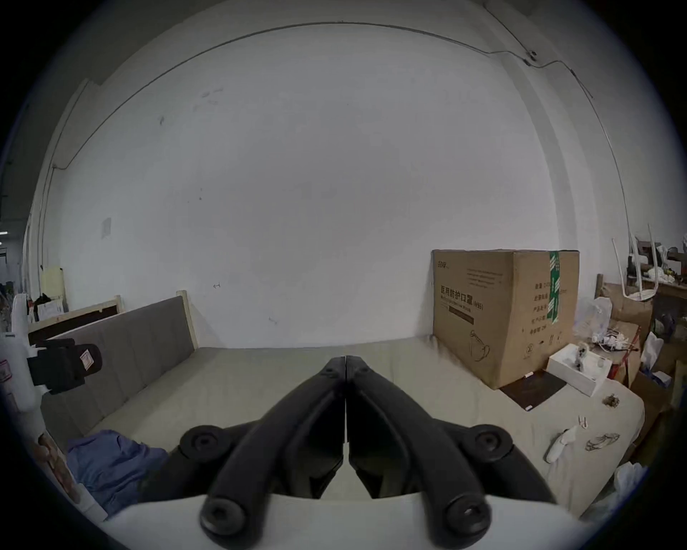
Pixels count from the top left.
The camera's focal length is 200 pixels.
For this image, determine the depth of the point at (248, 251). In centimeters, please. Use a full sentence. Relative to the camera, the point at (248, 251) sits at a depth of 103.8 centimeters.
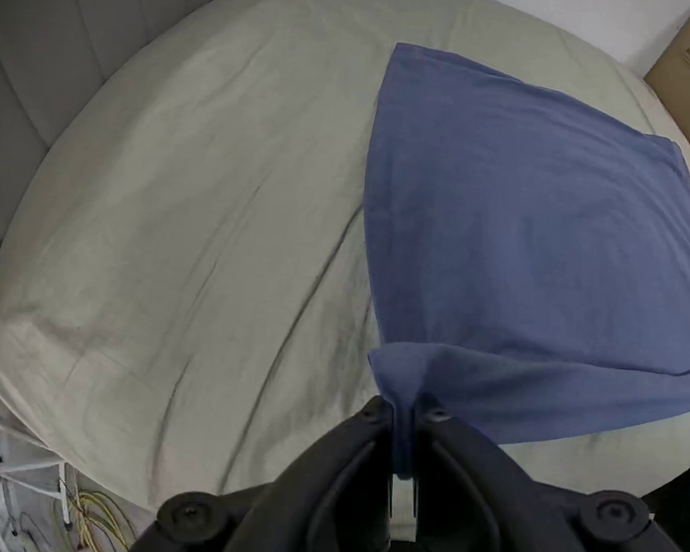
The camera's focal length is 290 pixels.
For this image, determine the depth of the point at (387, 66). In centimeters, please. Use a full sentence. Relative to the camera, the point at (387, 66) sits at a depth of 30.5 centimeters.
